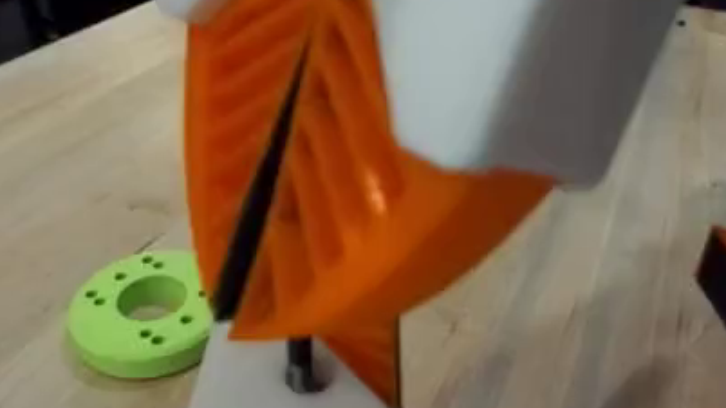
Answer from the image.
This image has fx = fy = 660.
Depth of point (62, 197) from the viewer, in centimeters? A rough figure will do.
49
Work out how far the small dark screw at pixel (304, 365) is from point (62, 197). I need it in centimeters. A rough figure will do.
42
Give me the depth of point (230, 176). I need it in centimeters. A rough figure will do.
15
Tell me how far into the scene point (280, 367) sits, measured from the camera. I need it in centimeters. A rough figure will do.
13
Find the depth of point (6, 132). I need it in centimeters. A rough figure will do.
57
